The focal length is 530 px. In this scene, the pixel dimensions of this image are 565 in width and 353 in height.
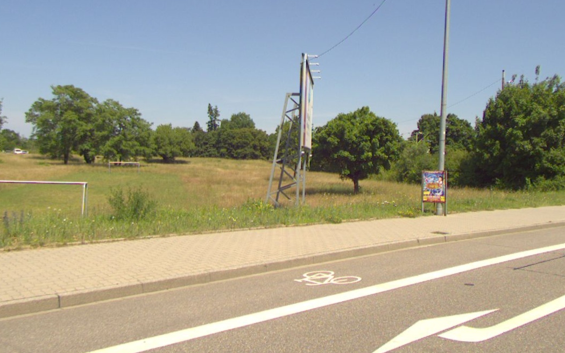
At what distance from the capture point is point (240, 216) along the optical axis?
38.3ft

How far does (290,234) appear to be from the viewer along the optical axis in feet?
33.5

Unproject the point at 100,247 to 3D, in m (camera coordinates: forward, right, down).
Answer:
(7.98, -2.77, 1.05)

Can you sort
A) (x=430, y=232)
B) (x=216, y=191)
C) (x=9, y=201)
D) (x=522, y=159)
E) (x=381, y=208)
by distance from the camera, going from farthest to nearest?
(x=522, y=159) > (x=216, y=191) > (x=9, y=201) > (x=381, y=208) > (x=430, y=232)

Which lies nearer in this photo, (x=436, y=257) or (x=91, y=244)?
(x=91, y=244)

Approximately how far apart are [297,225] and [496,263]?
14.1 ft

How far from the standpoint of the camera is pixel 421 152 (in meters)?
70.4

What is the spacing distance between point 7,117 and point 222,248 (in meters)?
45.9

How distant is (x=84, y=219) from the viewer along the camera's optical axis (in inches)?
409

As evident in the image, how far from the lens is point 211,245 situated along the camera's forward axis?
862 cm

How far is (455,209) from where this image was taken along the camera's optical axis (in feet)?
54.7

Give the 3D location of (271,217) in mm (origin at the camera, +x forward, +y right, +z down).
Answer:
(11941, -264, 874)

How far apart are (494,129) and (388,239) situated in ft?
156

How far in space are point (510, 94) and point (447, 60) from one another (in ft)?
135

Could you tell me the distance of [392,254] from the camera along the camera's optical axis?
914 centimetres

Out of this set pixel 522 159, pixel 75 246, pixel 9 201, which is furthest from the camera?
pixel 522 159

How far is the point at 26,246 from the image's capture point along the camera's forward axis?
25.0ft

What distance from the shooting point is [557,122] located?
49.2m

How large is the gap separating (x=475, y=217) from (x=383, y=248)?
649 cm

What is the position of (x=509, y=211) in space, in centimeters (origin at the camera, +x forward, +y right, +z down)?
(1752, 713, 105)

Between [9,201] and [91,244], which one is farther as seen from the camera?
[9,201]

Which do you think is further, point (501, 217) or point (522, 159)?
point (522, 159)

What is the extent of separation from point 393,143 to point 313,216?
31.6 meters
